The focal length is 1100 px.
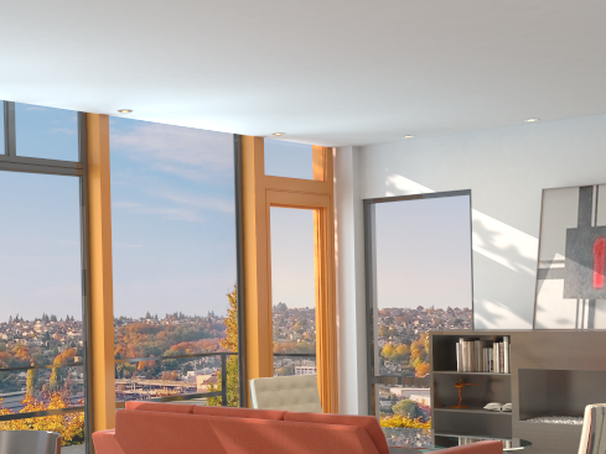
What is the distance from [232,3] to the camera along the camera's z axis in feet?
20.3

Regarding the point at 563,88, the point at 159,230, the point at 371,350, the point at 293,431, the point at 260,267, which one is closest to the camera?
the point at 293,431

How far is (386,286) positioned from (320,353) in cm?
102

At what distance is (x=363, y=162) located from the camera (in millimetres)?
12024

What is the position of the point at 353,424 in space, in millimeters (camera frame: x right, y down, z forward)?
(278, 1086, 5958)

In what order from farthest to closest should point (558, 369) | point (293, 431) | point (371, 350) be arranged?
point (371, 350), point (558, 369), point (293, 431)

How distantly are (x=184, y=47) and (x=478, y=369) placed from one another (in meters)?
4.67

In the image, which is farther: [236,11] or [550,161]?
[550,161]

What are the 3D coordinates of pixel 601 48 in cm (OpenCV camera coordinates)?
(202, -120, 750)

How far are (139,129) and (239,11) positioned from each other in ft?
13.3

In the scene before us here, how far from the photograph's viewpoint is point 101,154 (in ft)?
31.6

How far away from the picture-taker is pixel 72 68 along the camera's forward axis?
779cm

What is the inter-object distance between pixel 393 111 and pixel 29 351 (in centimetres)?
378

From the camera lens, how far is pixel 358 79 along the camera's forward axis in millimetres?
8386

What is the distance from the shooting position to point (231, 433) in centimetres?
648

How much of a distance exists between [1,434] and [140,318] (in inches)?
215

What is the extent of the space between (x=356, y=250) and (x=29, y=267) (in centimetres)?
395

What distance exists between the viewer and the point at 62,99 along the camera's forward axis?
8.95 m

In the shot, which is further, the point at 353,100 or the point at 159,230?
the point at 159,230

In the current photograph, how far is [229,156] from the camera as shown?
11.1 meters

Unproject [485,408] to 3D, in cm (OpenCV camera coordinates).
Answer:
(174, 174, 1038)

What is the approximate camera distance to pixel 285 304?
1150 cm
